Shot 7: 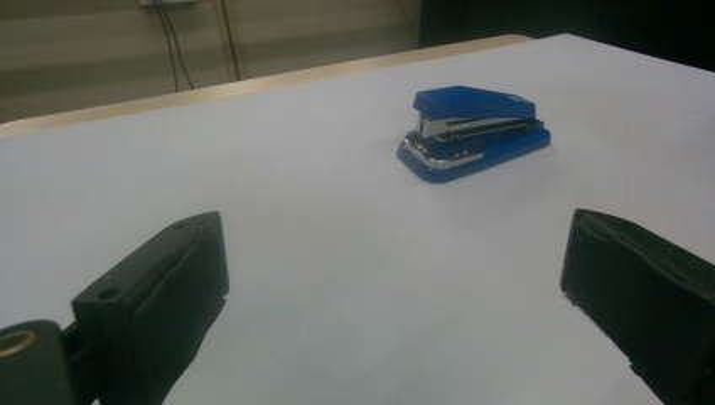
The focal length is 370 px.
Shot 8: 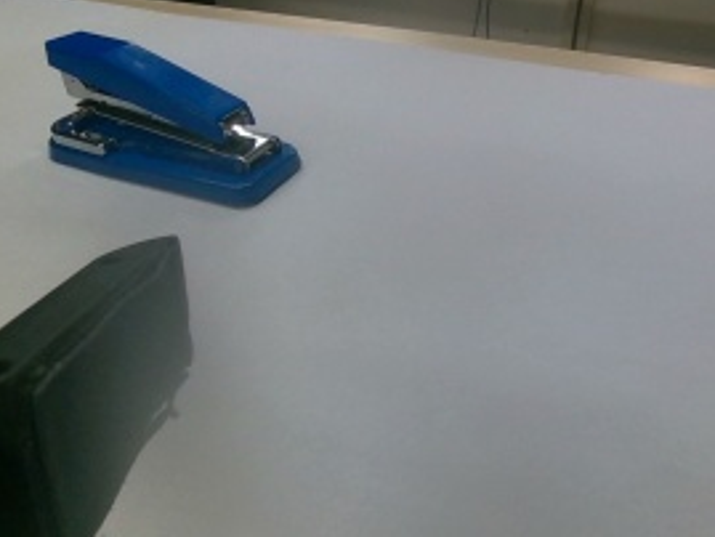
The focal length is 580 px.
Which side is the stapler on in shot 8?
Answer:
left
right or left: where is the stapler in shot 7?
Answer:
right
